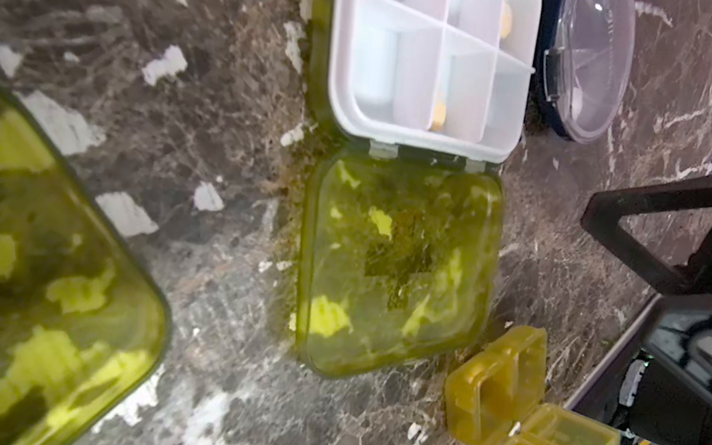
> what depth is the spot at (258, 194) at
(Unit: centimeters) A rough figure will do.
That's 15 cm.
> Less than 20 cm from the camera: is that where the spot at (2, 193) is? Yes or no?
yes
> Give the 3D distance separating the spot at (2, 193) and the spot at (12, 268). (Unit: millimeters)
They're about 15 mm apart.
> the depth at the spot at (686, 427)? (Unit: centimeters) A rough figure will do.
Around 32 cm.
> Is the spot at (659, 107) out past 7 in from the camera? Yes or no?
yes
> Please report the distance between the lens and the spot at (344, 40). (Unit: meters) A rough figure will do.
Its depth is about 0.14 m.
